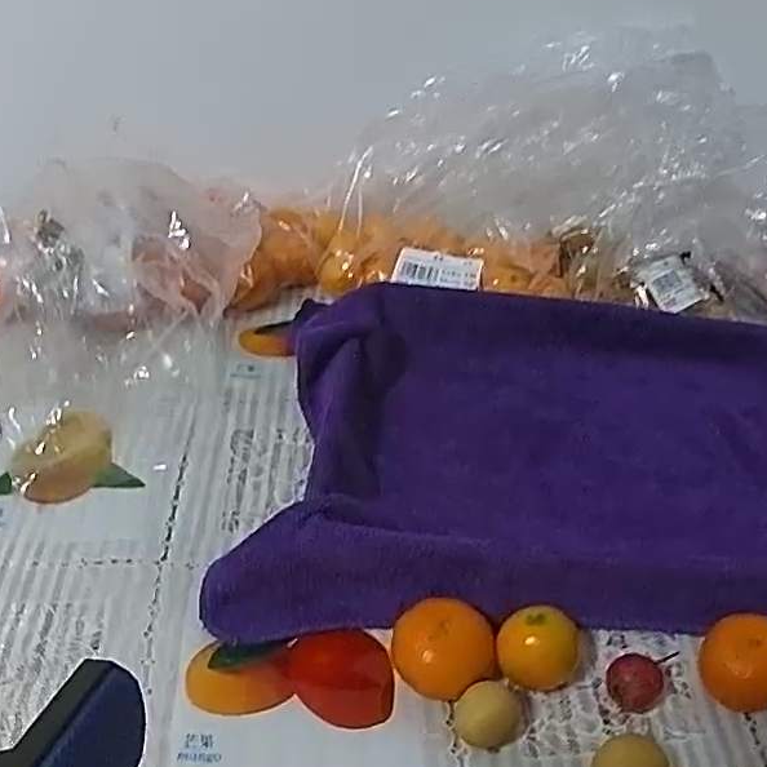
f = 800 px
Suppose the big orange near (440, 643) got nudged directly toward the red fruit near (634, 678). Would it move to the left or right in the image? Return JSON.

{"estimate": "right"}

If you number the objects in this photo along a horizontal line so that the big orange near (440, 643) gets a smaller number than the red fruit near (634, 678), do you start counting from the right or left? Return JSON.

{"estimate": "left"}

